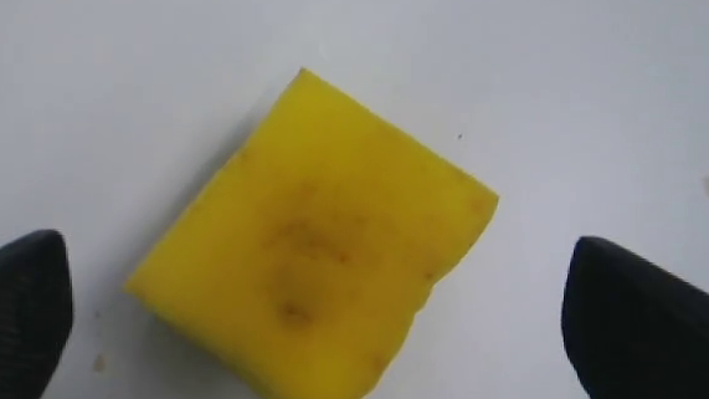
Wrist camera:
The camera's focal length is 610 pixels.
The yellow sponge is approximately 10.1 cm in width.
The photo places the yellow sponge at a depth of 25.0 cm.
